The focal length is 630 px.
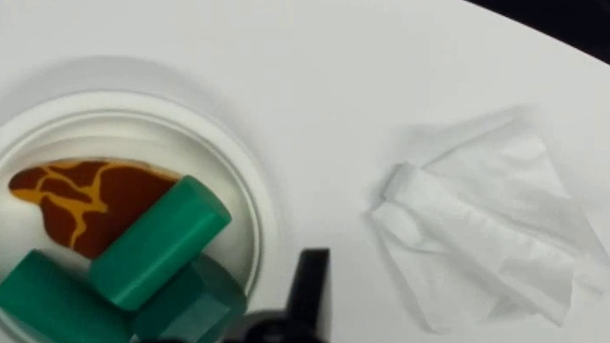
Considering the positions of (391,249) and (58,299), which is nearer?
(58,299)

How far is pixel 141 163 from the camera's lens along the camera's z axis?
30.8cm

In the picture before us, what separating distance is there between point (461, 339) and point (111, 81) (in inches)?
9.11

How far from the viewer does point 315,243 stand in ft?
1.092

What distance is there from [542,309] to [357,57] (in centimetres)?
15.7

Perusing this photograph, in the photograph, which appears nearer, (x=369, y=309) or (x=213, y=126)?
(x=213, y=126)

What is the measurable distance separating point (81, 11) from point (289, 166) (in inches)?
4.62

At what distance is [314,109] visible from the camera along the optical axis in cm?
31.9

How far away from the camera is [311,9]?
0.310 m

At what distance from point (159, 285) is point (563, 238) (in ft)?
0.657

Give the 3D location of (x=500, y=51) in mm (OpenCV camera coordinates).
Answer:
(103, -63, 324)

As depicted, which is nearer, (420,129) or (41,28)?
(41,28)

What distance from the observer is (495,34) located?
0.322 meters

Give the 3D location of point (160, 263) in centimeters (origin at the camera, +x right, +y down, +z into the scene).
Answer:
(-6.3, 4.1, 28.7)

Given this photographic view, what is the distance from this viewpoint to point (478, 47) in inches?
12.69

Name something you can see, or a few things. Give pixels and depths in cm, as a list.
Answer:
- white crumpled napkin [486,224]: 30.8 cm

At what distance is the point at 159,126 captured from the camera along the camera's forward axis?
0.307m

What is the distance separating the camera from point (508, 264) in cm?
30.6
